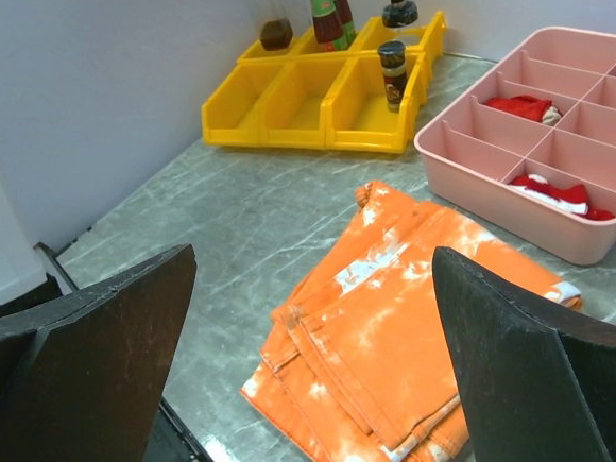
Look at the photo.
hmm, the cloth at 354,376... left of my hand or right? right
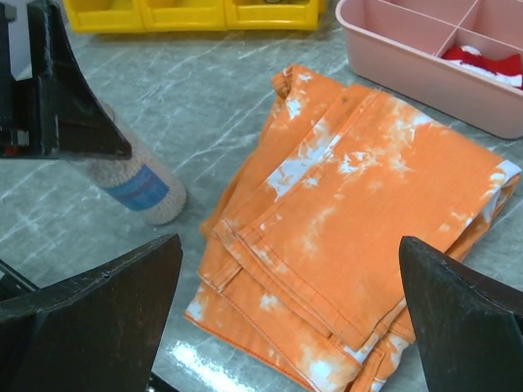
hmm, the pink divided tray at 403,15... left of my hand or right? right
